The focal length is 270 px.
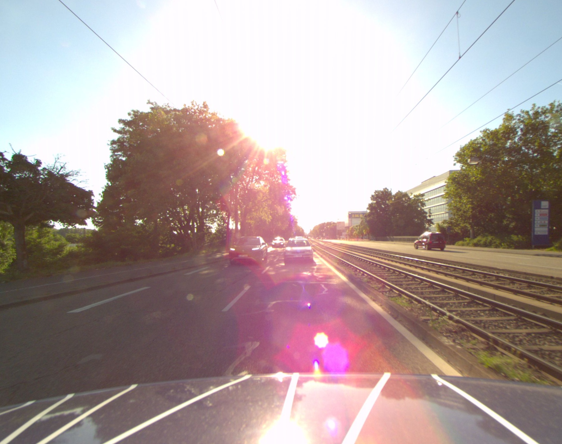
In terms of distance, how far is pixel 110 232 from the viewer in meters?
26.9

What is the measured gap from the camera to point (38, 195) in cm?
1013

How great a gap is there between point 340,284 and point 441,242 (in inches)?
826

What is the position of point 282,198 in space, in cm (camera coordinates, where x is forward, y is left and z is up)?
(4103, -29, 342)

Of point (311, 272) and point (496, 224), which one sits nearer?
point (311, 272)

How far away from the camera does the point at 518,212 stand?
26876 mm

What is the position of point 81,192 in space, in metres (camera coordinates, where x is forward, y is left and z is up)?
(11.97, 8.32, 1.17)

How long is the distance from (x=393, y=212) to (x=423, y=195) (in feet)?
31.9

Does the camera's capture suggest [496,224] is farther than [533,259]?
Yes

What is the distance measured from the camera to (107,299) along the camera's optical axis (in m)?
7.95

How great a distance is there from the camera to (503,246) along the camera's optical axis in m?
27.0

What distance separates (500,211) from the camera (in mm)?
30222

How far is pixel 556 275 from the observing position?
34.0ft

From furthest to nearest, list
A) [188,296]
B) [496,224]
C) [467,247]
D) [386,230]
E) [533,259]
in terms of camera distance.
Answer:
[386,230] > [467,247] > [496,224] > [533,259] > [188,296]

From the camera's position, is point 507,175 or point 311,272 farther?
point 507,175

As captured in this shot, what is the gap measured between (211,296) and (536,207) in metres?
31.4

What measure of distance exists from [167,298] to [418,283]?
8.06m

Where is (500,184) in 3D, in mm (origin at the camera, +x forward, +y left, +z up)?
(25532, -21654, 3677)

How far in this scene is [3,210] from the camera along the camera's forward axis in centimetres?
1033

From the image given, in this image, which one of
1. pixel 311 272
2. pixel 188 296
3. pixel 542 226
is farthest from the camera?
pixel 542 226

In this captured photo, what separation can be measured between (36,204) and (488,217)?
42286 millimetres

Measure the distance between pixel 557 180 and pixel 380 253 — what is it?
1702cm

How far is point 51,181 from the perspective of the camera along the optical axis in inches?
431
